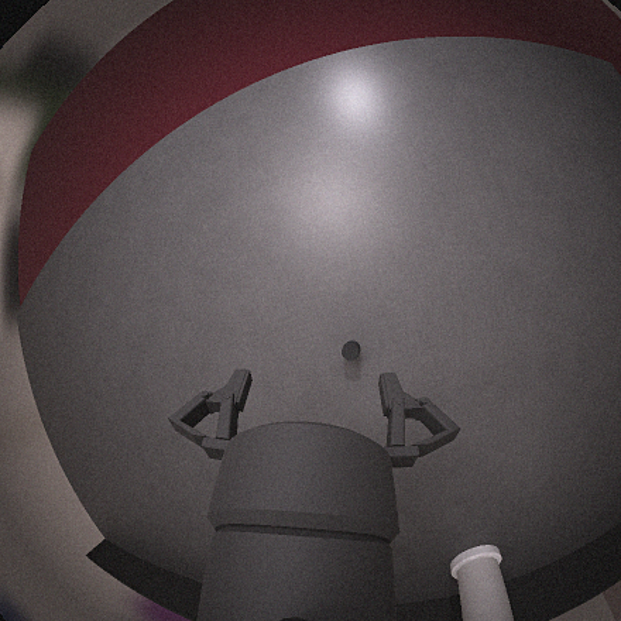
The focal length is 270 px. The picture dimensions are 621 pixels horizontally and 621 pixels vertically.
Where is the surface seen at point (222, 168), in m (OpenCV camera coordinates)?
(-0.119, -0.190, 0.315)

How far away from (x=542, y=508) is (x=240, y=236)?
1.945ft

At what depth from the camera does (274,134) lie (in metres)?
0.294

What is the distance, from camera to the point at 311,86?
278 mm

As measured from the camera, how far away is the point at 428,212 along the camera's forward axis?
0.255 meters

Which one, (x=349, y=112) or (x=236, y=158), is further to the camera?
(x=236, y=158)

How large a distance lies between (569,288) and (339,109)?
1.156 feet

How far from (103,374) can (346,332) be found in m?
0.473

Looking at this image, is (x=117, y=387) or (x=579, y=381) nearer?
(x=579, y=381)

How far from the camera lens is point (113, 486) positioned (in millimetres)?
462

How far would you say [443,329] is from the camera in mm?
258

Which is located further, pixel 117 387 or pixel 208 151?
pixel 117 387

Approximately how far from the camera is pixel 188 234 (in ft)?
1.091

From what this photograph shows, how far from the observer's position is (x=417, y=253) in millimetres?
261

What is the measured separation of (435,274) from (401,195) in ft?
0.304

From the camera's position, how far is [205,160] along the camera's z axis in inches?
12.67

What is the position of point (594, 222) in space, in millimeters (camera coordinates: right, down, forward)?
(356, -125, 191)
